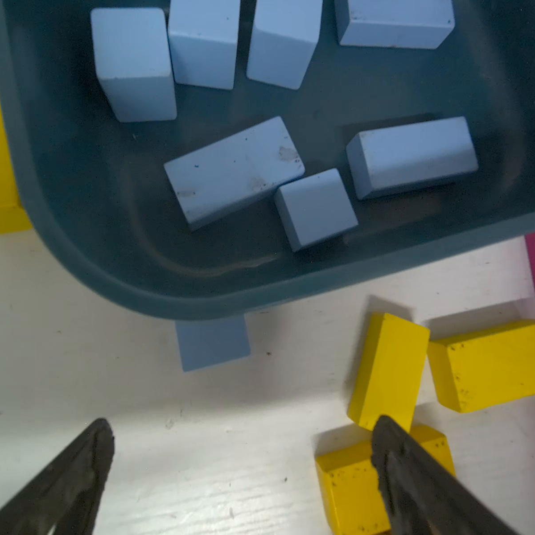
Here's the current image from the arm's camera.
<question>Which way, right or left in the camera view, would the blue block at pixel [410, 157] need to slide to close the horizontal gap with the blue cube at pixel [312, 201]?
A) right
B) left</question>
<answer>B)</answer>
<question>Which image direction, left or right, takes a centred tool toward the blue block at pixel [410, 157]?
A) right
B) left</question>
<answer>A)</answer>
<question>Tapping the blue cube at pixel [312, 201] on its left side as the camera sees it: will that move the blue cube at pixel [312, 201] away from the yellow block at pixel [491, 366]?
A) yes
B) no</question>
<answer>B)</answer>
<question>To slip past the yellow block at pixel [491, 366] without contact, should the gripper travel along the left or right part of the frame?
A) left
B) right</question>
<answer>A)</answer>
